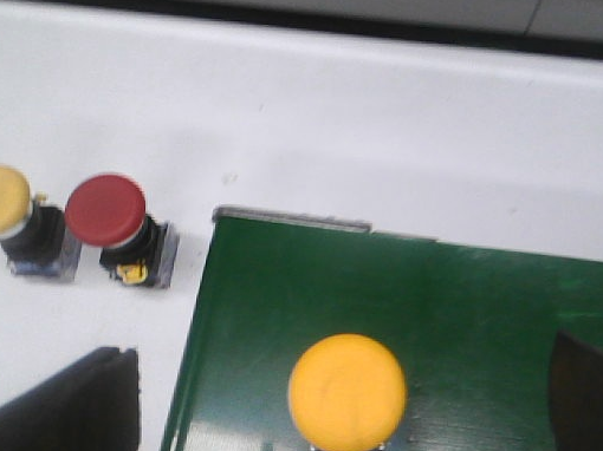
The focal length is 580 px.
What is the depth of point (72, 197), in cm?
28.3
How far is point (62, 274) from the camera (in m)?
0.333
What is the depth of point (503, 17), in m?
0.386
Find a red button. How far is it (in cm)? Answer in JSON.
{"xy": [105, 206], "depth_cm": 28.2}
